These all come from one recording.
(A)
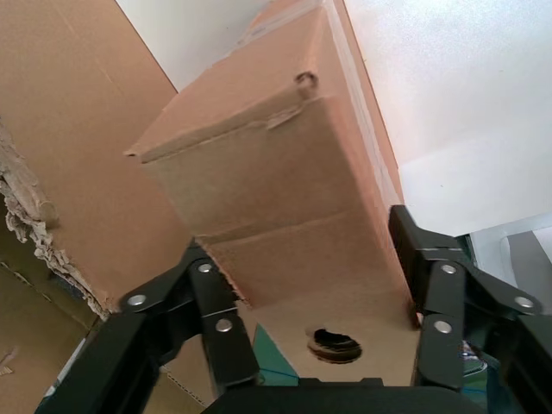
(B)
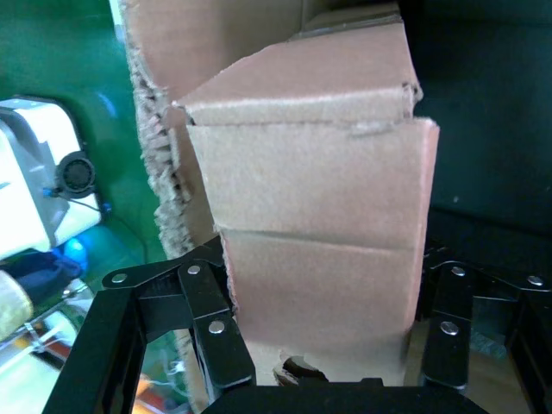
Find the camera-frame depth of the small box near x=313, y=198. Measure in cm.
9.8
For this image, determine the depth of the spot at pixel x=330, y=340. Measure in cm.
12.1
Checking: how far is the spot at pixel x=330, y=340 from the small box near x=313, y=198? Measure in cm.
5.2
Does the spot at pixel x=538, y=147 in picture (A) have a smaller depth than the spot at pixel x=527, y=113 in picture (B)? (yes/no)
no
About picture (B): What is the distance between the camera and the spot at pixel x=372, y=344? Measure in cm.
11.7
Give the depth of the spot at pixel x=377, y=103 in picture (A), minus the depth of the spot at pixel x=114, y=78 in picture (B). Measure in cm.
-120.6
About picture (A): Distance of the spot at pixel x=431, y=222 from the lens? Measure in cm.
45.1
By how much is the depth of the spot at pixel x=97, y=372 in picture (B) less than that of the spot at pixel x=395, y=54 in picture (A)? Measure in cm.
22.7
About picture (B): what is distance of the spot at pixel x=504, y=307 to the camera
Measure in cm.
11.2
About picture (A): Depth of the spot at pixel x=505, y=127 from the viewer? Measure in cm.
34.7
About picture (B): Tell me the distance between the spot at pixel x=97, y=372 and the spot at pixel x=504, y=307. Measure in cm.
11.5
